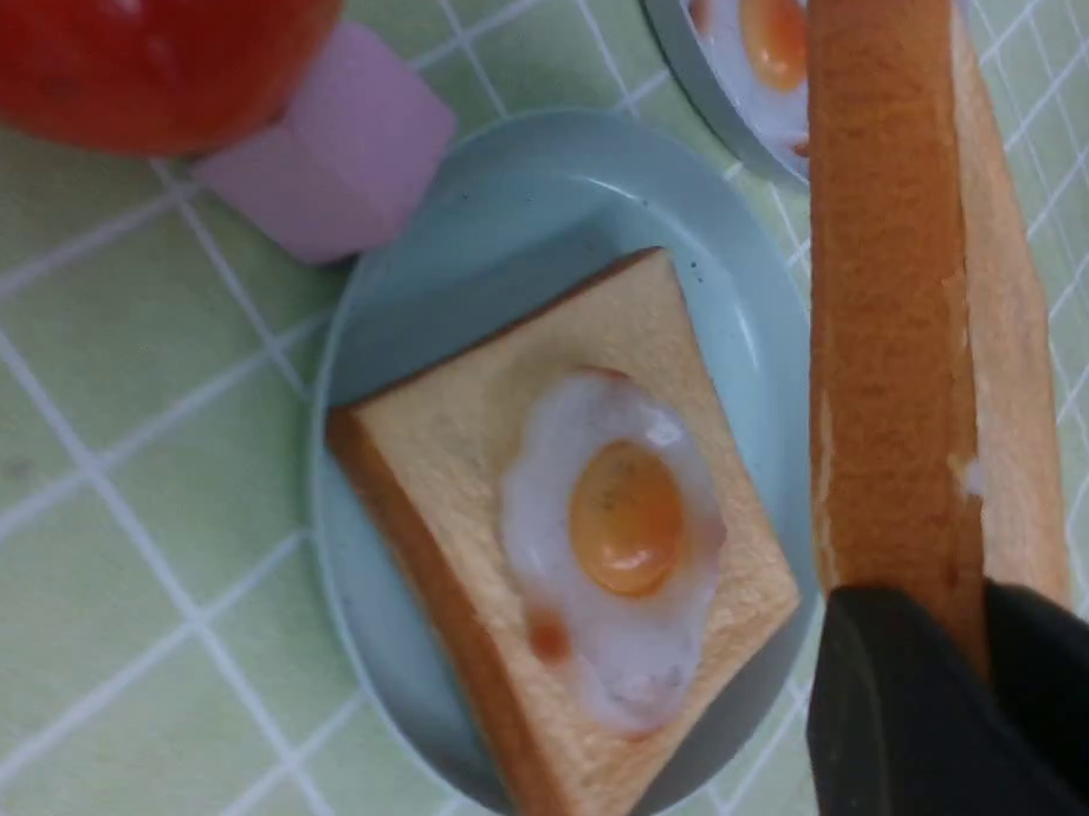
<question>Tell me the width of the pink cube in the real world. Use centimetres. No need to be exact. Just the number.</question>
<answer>5</answer>
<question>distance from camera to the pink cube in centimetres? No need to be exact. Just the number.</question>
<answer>21</answer>
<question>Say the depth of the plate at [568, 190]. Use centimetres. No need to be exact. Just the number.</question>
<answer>29</answer>
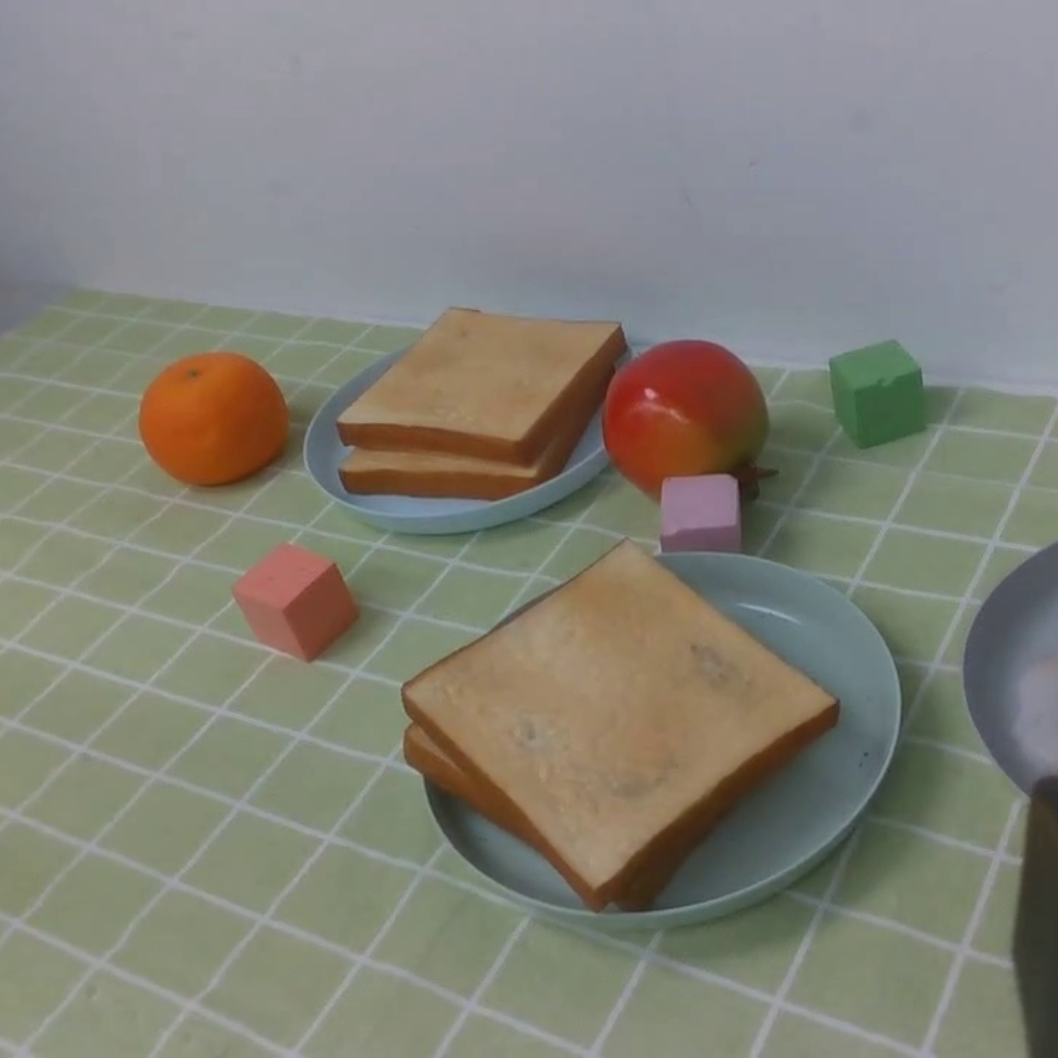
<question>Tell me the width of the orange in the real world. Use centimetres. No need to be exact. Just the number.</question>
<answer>8</answer>
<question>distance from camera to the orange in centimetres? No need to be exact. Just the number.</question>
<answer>71</answer>
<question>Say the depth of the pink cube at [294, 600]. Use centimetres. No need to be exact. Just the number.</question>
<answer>59</answer>
